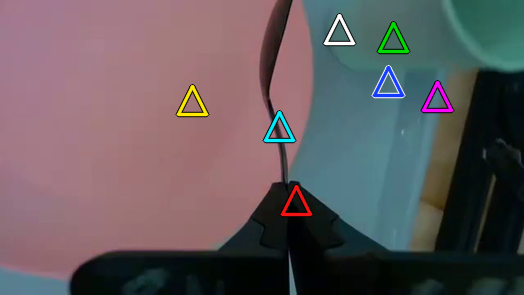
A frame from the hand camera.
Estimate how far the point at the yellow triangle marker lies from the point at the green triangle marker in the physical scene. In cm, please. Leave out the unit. 12.6
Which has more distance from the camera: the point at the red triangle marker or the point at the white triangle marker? point at the white triangle marker
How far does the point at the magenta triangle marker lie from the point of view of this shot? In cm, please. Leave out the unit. 20.2
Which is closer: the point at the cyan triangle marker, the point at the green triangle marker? point at the green triangle marker
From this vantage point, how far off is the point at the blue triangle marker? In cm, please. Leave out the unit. 20.2
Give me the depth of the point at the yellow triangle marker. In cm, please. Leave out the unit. 17.9
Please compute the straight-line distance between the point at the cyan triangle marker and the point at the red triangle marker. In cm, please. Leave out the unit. 10.1
